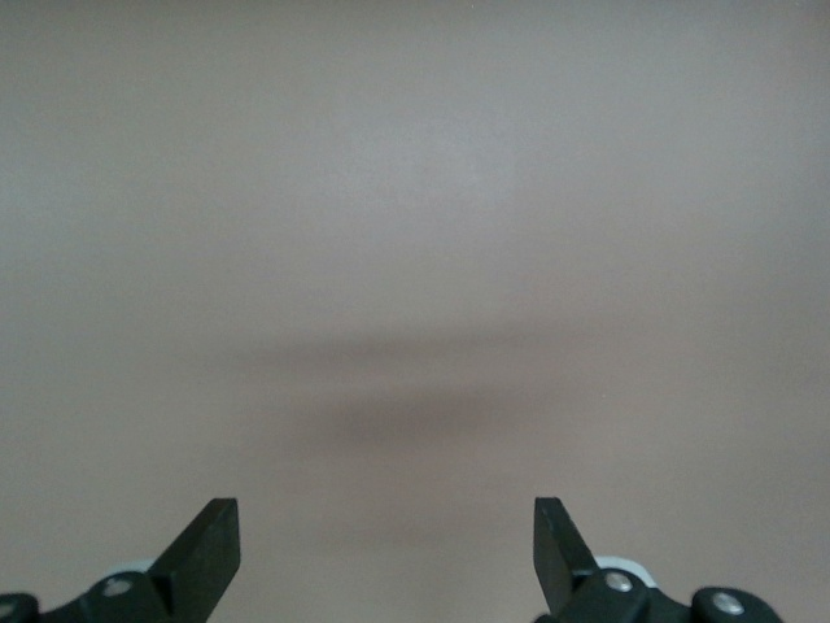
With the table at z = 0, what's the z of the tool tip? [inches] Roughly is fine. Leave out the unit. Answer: 16
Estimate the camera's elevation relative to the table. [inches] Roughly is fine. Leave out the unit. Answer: 22
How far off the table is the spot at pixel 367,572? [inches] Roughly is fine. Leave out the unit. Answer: 0
